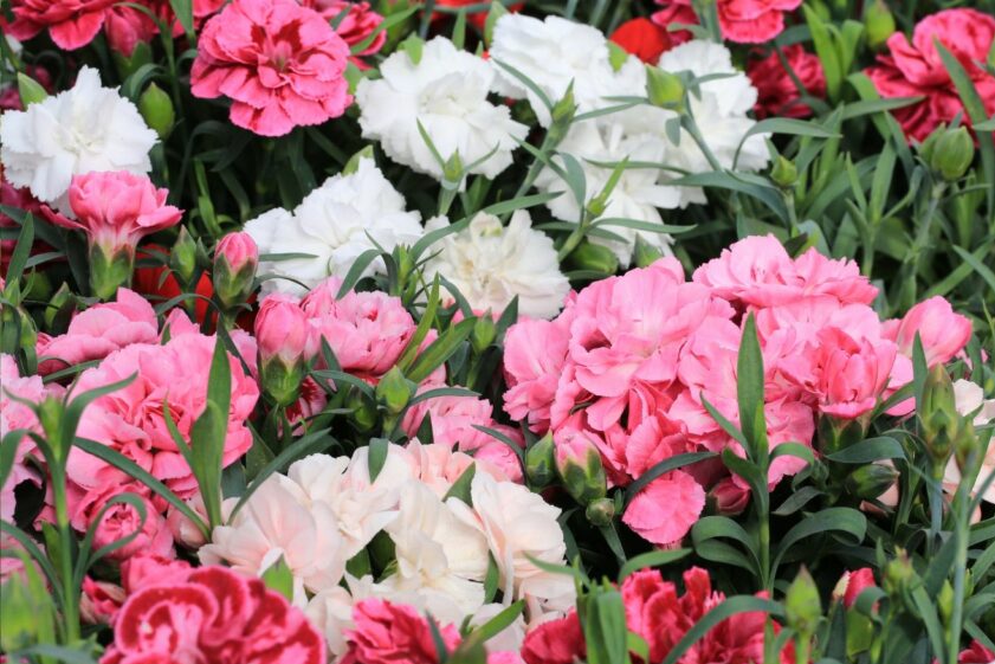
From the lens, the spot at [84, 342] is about 581 millimeters away.
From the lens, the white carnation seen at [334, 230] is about 669 millimeters away.
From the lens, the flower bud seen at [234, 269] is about 597 millimeters away.
